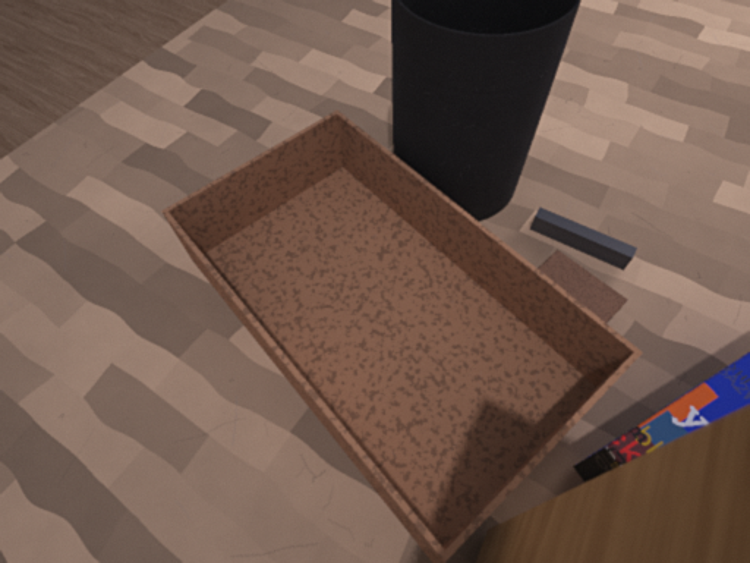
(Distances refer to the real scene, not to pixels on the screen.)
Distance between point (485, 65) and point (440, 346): 16.7 centimetres
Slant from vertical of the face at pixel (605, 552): 0 deg
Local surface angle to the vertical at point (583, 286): 90 deg
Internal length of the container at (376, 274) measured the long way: 25.0 centimetres
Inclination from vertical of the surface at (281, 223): 90 deg
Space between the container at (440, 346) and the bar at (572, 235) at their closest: 6.3 centimetres
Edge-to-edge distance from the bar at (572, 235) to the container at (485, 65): 2.4 centimetres
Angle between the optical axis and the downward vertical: 32 deg
